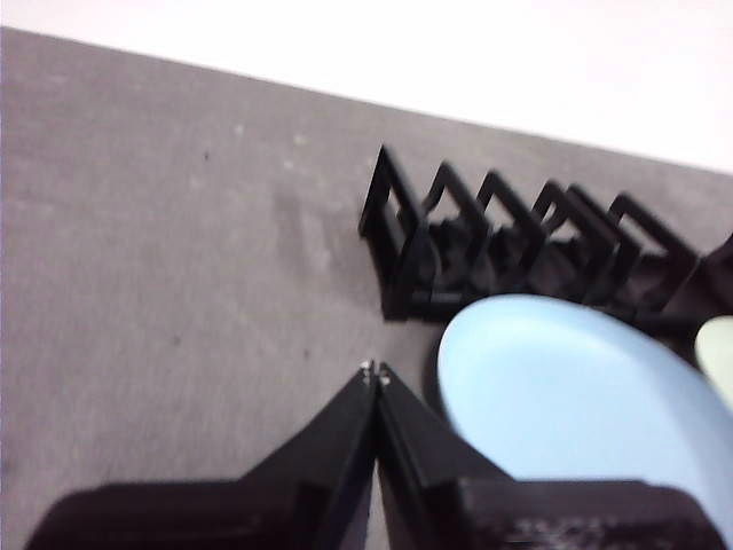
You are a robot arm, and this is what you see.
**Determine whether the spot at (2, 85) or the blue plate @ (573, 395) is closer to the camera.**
blue plate @ (573, 395)

